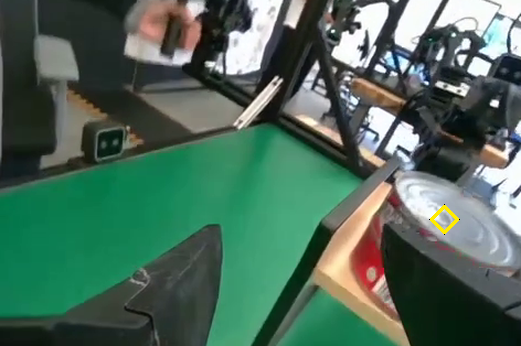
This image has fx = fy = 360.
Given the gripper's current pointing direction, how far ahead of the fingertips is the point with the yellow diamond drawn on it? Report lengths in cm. 11.7
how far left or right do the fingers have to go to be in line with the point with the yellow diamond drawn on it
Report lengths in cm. right 10.0
